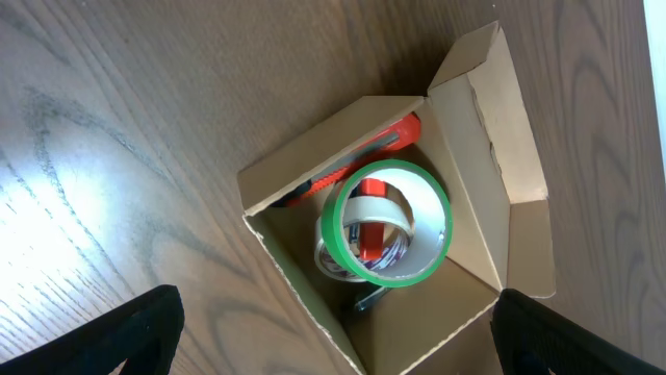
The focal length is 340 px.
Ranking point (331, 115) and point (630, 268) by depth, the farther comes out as point (630, 268).
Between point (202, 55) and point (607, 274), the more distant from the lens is point (607, 274).
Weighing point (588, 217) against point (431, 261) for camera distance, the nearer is point (431, 261).
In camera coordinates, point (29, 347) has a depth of 10.7 inches.
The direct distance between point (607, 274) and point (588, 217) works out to 6.0 inches.
